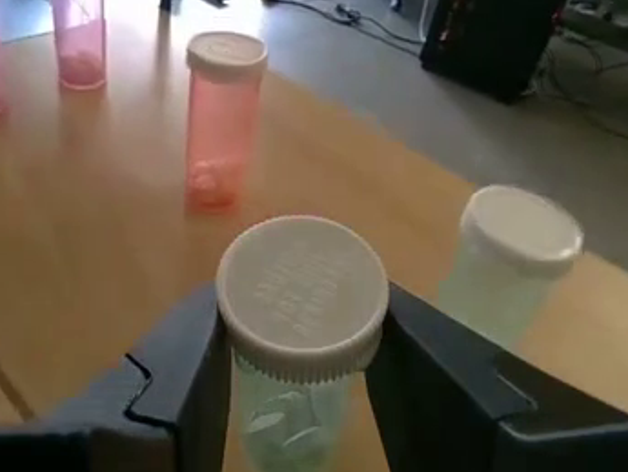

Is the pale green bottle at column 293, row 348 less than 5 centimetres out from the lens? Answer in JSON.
{"result": false}
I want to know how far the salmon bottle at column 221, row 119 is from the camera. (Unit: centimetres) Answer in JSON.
{"result_cm": 19.5}
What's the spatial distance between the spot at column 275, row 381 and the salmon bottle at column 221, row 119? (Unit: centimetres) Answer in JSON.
{"result_cm": 12.5}
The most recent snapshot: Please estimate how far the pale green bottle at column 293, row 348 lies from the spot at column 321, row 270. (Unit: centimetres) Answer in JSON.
{"result_cm": 1.4}
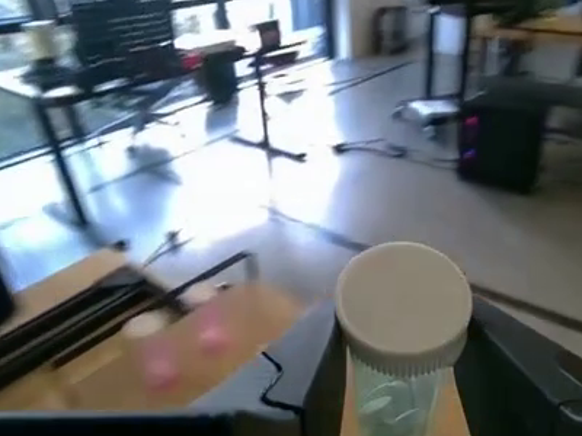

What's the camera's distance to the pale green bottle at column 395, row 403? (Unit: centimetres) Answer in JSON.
{"result_cm": 9.5}
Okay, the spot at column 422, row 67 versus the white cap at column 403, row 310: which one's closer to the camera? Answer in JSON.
{"result": "white cap at column 403, row 310"}
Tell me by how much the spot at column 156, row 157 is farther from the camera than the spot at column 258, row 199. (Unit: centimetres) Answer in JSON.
{"result_cm": 64.8}
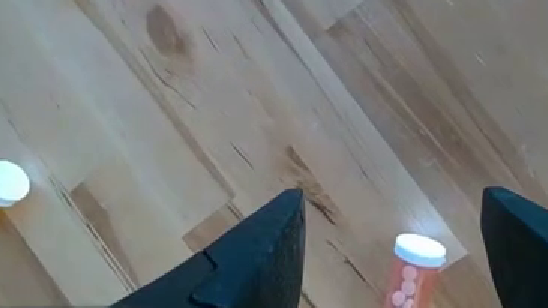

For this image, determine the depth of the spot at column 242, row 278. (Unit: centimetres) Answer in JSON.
{"result_cm": 6.8}
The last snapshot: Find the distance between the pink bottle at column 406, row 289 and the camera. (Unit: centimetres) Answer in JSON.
{"result_cm": 26.3}
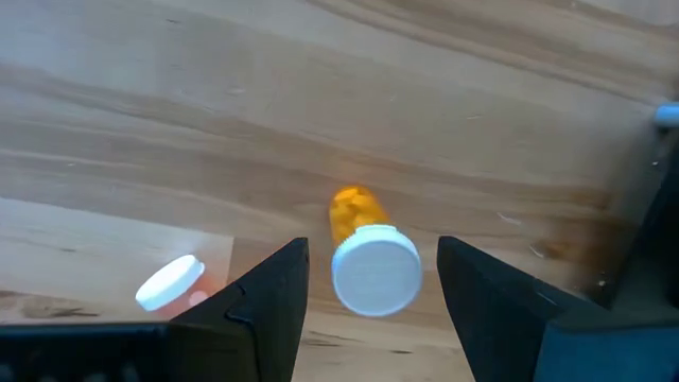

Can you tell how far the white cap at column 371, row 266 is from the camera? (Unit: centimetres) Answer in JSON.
{"result_cm": 9.6}
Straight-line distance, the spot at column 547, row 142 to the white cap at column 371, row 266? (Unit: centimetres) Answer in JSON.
{"result_cm": 11.8}
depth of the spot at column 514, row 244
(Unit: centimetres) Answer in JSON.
{"result_cm": 17.5}
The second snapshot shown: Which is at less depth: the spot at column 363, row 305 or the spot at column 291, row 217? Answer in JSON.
{"result": "spot at column 363, row 305"}
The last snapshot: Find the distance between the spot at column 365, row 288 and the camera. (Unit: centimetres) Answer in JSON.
{"result_cm": 9.7}
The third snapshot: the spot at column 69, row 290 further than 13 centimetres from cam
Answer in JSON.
{"result": true}
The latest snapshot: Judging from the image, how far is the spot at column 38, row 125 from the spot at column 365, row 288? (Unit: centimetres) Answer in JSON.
{"result_cm": 14.2}
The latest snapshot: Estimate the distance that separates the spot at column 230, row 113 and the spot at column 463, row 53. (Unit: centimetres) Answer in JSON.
{"result_cm": 10.1}
